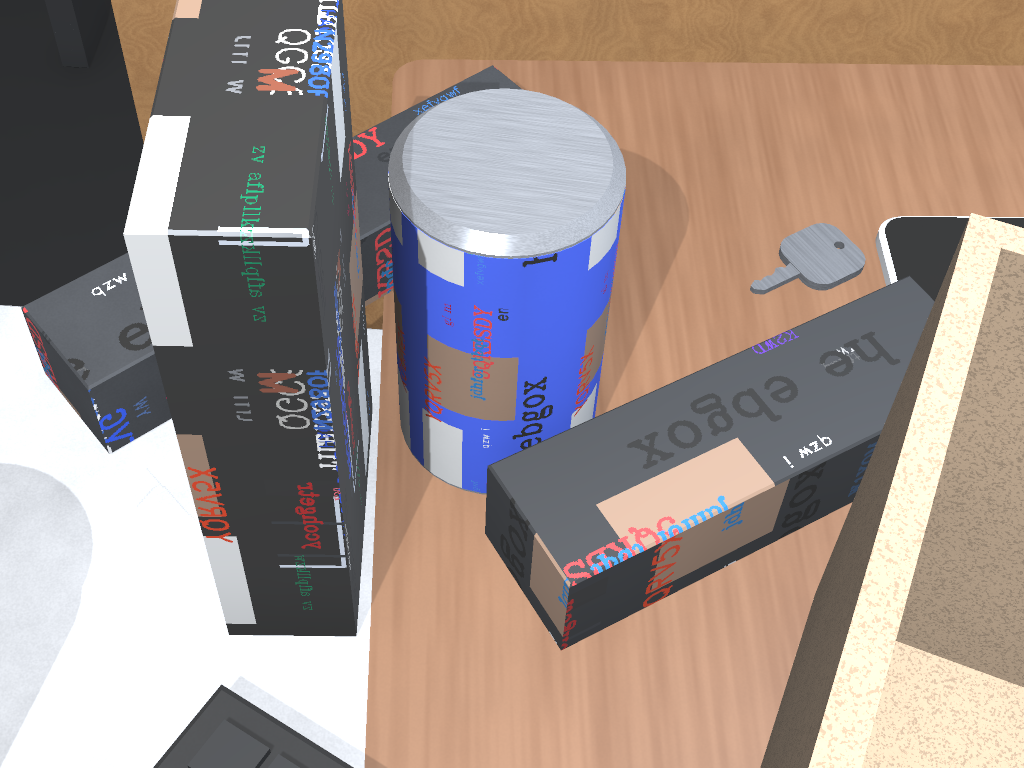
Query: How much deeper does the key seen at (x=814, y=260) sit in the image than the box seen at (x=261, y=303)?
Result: by 22.1 centimeters
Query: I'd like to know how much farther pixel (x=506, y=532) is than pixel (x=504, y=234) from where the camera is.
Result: Pixel (x=506, y=532) sits 6.4 centimeters further back.
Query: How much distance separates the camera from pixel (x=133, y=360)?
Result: Depth: 44.9 centimeters.
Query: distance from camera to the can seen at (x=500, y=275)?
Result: Its depth is about 37.6 centimeters.
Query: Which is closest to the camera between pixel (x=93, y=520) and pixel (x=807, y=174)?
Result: It's pixel (x=93, y=520).
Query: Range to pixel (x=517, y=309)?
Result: Pixel (x=517, y=309) sits about 38.8 centimeters away.
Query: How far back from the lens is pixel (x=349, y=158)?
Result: Roughly 37.9 centimeters from the viewpoint.
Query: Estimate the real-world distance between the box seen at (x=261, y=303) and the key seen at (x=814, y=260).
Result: My estimate is 28.0 centimeters.
